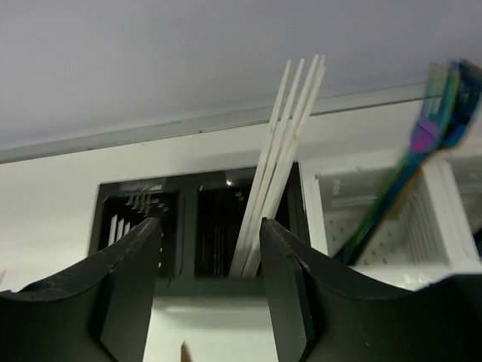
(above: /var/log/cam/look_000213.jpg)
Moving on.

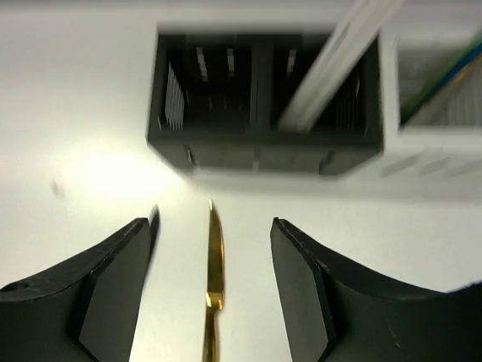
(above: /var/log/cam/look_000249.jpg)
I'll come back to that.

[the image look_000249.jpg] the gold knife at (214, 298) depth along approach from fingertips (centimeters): 5.6
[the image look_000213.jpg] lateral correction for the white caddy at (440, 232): right
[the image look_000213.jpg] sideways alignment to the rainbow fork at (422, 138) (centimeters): right: 14.8
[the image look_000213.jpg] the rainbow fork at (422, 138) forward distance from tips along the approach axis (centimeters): 9.1
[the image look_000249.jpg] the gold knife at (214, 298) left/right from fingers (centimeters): right: 0.6
